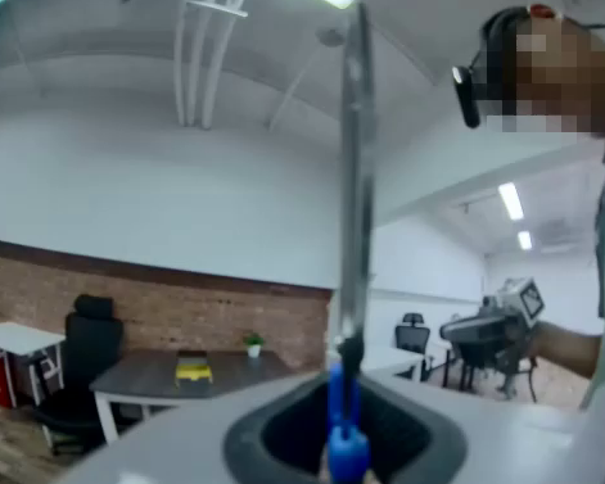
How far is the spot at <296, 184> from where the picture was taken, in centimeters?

202 cm.

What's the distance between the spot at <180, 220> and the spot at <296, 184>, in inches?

44 in.

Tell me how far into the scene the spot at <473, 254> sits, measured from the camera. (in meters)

3.95 m.

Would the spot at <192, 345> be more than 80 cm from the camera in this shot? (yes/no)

Yes.

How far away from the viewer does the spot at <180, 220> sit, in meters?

1.49 m.

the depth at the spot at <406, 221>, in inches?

108 in.

